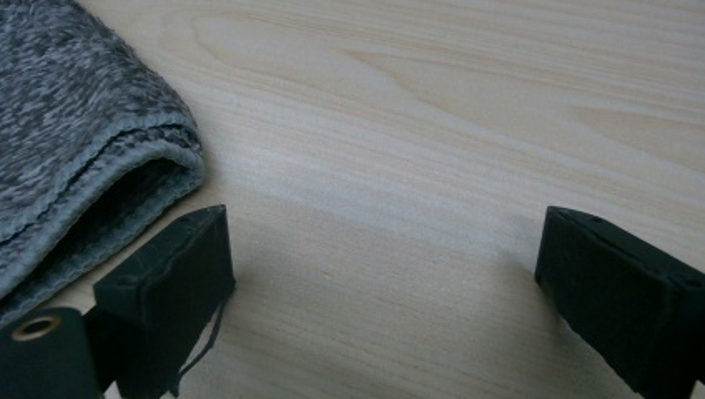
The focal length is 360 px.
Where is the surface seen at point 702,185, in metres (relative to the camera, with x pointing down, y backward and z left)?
(-0.004, -0.115, -0.112)

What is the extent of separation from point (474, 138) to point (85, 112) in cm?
12.6

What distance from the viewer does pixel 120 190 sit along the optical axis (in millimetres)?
113

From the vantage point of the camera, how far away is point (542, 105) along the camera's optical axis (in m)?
0.132

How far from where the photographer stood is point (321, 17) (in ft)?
0.511

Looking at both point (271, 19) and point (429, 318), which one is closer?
point (429, 318)

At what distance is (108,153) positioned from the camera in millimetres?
96

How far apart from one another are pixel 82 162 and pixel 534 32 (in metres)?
0.169

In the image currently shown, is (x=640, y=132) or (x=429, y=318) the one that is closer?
(x=429, y=318)

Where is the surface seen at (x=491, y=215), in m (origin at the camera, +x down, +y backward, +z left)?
(0.005, -0.113, -0.043)

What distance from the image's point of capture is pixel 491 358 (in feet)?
0.310

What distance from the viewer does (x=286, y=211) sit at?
0.375ft

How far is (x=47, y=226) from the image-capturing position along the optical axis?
9.4 centimetres

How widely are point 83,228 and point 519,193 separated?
0.444 feet

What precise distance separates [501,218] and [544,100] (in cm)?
5.3

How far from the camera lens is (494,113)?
5.12 inches

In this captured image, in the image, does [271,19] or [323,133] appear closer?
[323,133]

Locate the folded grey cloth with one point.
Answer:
[75, 150]
